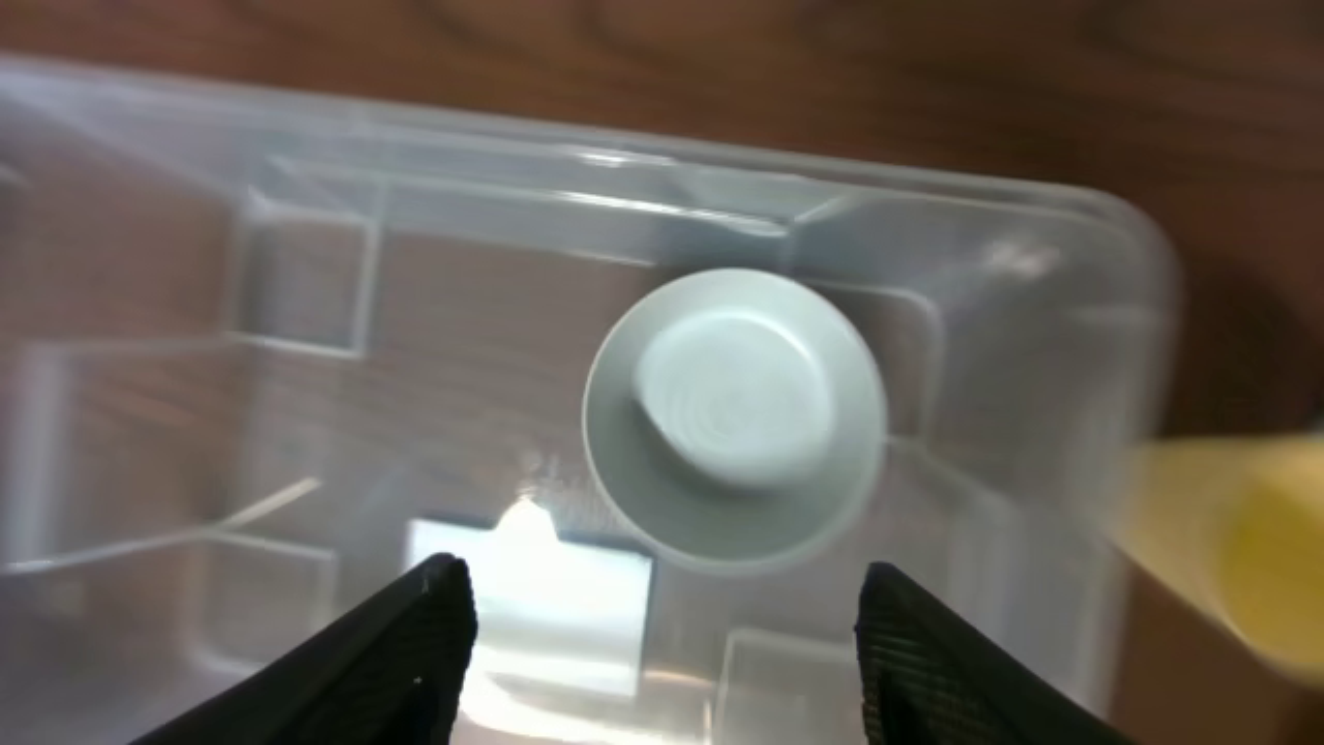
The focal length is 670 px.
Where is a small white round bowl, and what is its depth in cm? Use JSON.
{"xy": [733, 392], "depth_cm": 30.5}
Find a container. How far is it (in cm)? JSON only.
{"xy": [323, 280], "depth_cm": 33.9}
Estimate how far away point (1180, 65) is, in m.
0.299
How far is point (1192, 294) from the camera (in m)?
0.300
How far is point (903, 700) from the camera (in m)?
0.080
